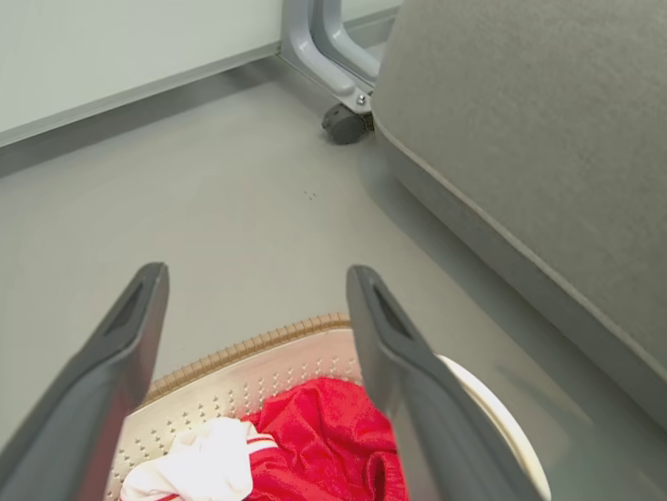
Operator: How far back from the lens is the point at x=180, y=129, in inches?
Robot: 25.8 inches
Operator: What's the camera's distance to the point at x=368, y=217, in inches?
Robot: 23.8 inches
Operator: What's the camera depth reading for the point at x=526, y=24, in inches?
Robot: 14.8 inches
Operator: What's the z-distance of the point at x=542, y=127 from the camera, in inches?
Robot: 15.3 inches
